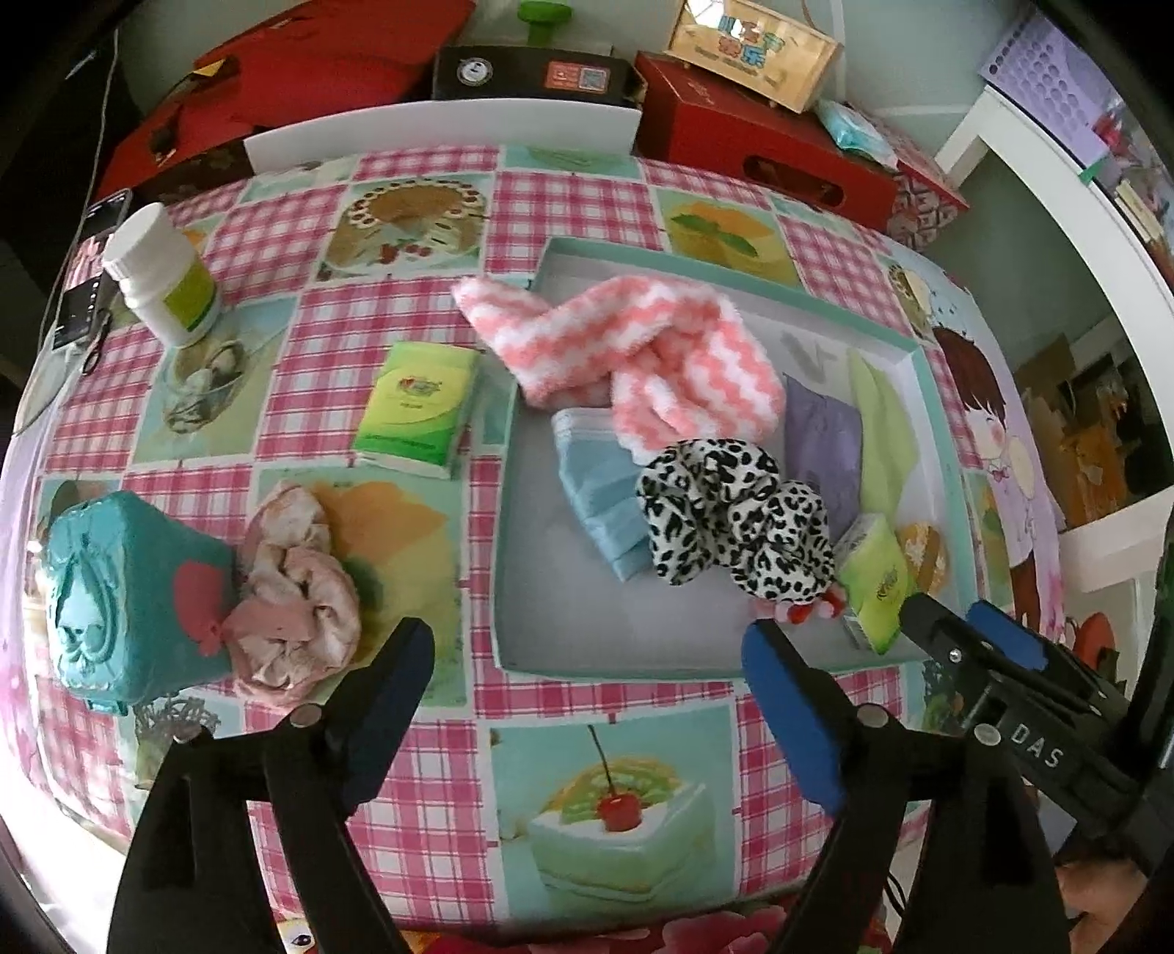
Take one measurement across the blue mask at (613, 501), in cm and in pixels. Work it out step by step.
Actual size ≈ 7.9 cm
Edges: (567, 409), (648, 570)
Size in the image = √((648 - 567)² + (570 - 409)²) = 180 px
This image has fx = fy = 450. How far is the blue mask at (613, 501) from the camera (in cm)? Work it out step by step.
Distance = focal length · actual size / size in the image = 450 · 7.9 / 180 = 19.8 cm
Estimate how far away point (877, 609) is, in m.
0.192
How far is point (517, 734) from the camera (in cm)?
18.1
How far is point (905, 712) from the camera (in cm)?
20.8
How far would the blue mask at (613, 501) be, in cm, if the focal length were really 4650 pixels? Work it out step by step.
Distance = focal length · actual size / size in the image = 4650 · 7.9 / 180 = 204.1 cm
